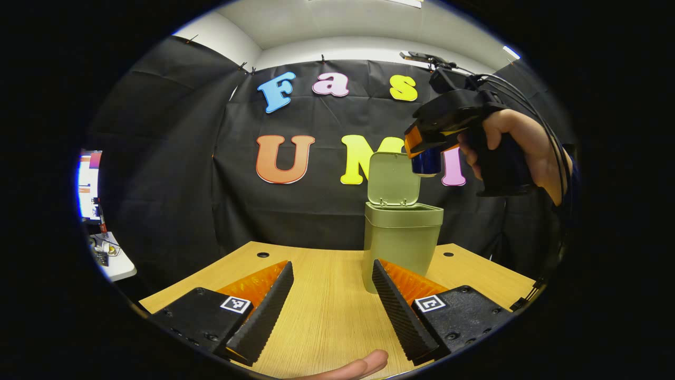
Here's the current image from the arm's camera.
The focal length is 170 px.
How far into the scene is the point at (419, 261), counting from the camera? Round it.
approximately 34 centimetres

How far into the scene is the visible desk at (327, 311), counting from the camera? Round it.
approximately 30 centimetres

How far into the scene is the garbage bin at (402, 245), counting from the camera? Round it.
approximately 34 centimetres

How far into the scene is the point at (234, 225), counting from the camera? Round it.
approximately 74 centimetres

How far into the scene is the raised lid at (394, 178), counting from the camera? Round it.
approximately 49 centimetres

How far into the scene is the point at (399, 304), counting from the camera? Round it.
approximately 8 centimetres

What depth does the camera see the point at (318, 125) at? Round it.
approximately 79 centimetres

